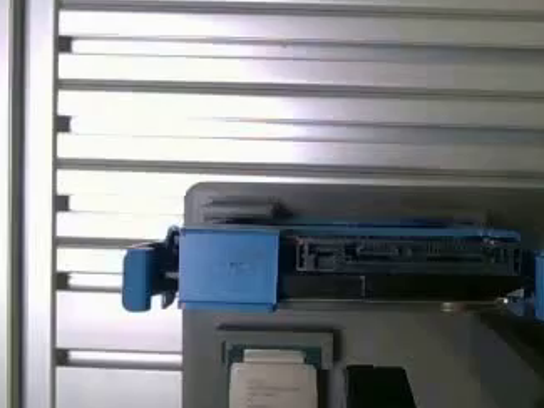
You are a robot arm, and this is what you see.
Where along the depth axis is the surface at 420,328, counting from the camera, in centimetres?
Roughly 32.1 cm

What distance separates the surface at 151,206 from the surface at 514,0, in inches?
Roughly 8.2 in

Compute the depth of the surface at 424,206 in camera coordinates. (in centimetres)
Roughly 32.3 cm

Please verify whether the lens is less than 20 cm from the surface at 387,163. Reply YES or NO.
NO

